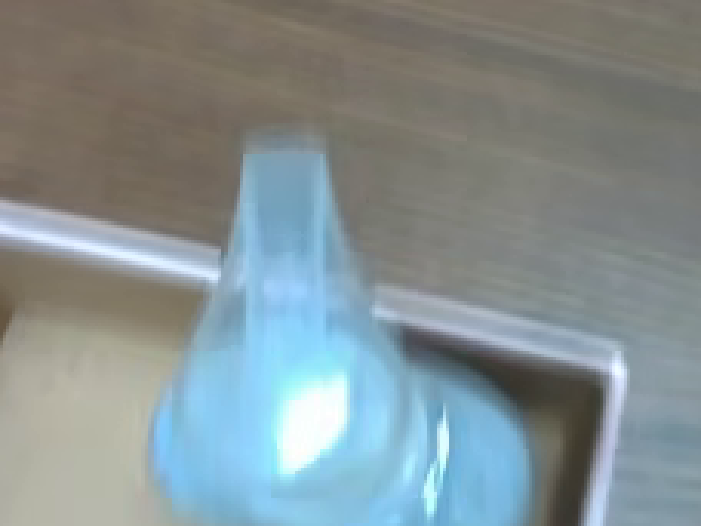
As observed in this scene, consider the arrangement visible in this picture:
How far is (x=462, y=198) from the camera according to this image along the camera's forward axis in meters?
0.331

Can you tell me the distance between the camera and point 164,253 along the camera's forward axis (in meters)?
0.226

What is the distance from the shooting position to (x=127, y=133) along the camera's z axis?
0.350 meters

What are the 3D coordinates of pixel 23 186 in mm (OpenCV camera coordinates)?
(-108, -25, 347)

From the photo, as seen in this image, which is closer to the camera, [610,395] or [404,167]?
[610,395]

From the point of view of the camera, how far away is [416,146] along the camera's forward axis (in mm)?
338

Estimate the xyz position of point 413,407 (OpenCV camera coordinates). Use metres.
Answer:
(0.012, 0.028, 0.190)

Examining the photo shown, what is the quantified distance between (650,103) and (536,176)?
0.158 ft

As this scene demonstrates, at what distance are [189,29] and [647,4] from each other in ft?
0.528

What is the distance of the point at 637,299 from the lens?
0.314 metres

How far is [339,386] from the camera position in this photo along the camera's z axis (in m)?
0.180

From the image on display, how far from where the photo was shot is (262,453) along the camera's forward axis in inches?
7.09

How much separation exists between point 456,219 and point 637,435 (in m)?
0.091

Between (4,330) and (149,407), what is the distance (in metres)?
0.054

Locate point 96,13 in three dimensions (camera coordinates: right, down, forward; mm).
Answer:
(-88, -87, 365)

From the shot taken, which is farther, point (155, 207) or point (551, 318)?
point (155, 207)

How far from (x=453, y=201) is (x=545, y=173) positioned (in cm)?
3.2

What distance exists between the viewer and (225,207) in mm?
338

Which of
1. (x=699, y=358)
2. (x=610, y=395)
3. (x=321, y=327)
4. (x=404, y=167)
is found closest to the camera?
(x=321, y=327)

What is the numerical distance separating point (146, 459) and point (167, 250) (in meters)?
0.110

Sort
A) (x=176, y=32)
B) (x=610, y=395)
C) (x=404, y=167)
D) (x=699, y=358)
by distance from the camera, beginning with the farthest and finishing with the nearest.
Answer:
(x=176, y=32), (x=404, y=167), (x=699, y=358), (x=610, y=395)

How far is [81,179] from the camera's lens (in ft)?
1.135

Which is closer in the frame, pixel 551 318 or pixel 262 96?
pixel 551 318
